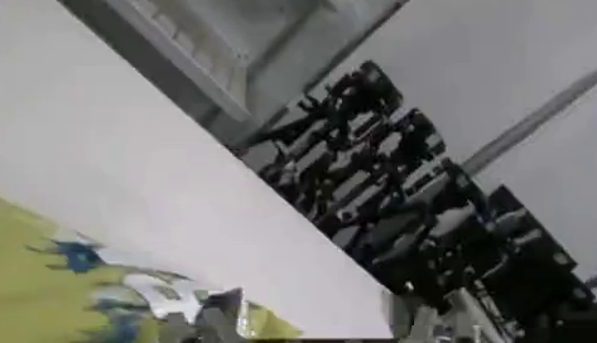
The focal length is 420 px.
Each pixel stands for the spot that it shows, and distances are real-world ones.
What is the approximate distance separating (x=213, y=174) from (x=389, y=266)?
1.155 m

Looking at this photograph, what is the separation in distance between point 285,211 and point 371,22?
0.491 metres

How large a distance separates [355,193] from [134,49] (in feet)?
2.679

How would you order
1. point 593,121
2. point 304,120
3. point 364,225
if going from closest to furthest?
point 304,120, point 364,225, point 593,121

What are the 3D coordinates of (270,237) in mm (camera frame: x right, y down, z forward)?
(-36, 85, 529)

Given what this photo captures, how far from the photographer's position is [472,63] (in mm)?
1725

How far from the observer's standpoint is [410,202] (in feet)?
5.208

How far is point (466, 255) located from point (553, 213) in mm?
934

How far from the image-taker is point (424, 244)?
1.546 metres

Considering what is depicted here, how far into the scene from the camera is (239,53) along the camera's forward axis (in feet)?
4.394

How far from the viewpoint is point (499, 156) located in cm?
195.4

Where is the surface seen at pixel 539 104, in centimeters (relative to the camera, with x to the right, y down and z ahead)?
(105.5, -29.3, 185.8)

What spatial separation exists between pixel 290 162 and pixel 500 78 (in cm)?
108.3

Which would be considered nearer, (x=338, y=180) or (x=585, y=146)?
(x=338, y=180)

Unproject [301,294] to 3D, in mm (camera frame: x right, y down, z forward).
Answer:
(3, 148, 491)

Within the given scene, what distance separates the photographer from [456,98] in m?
1.794

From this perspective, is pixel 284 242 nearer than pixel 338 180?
Yes

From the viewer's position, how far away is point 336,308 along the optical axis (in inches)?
21.55

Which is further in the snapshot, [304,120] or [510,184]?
[510,184]

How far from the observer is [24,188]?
269 millimetres

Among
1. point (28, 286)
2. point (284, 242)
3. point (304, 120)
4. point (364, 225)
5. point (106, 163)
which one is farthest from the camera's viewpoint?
point (364, 225)

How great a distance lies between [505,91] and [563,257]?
28.57 inches

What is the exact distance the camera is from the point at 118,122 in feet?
1.375
